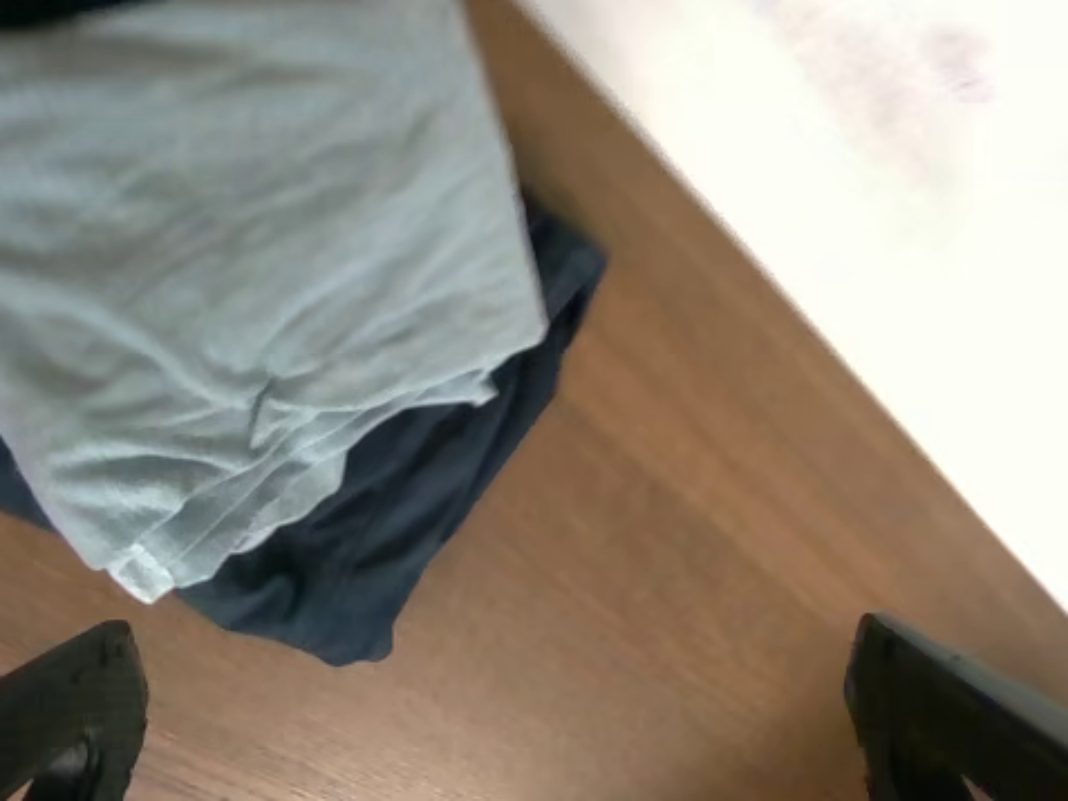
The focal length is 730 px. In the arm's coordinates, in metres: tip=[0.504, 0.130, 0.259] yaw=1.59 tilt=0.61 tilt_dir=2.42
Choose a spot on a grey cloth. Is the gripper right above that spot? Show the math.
Grey cloth: pixel (193, 195)
Spot straight below the gripper: (287, 488)
Error right in the image ≈ -0.029 m
Error up in the image ≈ 0.096 m
Image right, in the arm's axes = (cos(yaw), sin(yaw)) = (cos(1.59), sin(1.59)) = (-0.019, 1.000)
Image up, in the arm's axes = (-sin(yaw), cos(yaw)) = (-1.000, -0.019)
Move = error right · image right + error up · image up = -0.029 · (-0.019, 1.000) + 0.096 · (-1.000, -0.019) = (-0.095, -0.031) m
New position = tip + move = (0.504, 0.130) + (-0.095, -0.031) = (0.409, 0.099) m
Length of the move = √((-0.095)² + (-0.031)²) = 0.100 m
Lined up (within 0.02 m)? 0.100 ≥ 0.02, so no
